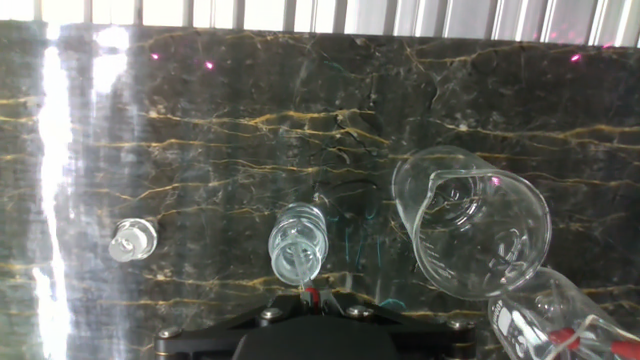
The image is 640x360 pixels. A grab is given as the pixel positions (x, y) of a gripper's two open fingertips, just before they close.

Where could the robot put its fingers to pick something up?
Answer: [[255, 236], [340, 247]]

